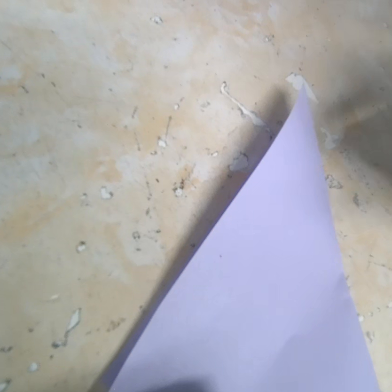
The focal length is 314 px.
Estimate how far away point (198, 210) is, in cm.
11.8
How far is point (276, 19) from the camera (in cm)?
16.8
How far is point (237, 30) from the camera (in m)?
0.15
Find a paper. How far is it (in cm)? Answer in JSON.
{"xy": [266, 297], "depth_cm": 10.5}
